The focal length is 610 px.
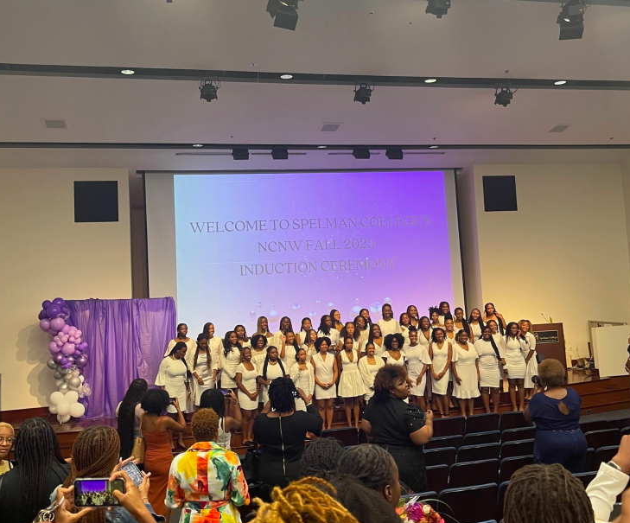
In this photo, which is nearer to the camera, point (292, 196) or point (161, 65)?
point (161, 65)

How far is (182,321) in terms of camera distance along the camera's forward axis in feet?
34.7

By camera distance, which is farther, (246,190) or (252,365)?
(246,190)

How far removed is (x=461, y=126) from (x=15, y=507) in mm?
8428

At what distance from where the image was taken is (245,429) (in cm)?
792

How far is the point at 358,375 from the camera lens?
8.26 m

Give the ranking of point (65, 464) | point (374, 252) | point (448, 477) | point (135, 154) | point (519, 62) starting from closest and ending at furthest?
point (65, 464) → point (448, 477) → point (519, 62) → point (135, 154) → point (374, 252)

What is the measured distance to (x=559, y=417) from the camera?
3.95 meters

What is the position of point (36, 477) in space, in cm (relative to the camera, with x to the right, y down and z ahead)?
(-113, 88, 246)

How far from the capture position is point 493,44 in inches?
262

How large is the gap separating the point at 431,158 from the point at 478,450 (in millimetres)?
7409

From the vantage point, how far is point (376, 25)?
606cm

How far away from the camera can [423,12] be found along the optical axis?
5854 mm

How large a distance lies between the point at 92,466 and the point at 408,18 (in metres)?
5.17

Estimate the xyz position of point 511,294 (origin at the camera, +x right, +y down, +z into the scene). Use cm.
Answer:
(378, 63, 1178)

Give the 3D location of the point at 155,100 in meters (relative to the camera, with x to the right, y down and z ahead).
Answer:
(-1.99, -2.01, 7.60)

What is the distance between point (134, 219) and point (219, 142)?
13.1 feet

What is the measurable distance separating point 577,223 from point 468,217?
226 cm

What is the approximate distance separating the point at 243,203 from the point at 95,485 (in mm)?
9256

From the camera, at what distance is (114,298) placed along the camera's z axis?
1007cm

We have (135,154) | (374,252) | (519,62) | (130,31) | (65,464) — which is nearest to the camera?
(65,464)

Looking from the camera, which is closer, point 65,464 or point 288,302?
point 65,464

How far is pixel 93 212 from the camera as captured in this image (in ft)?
33.1
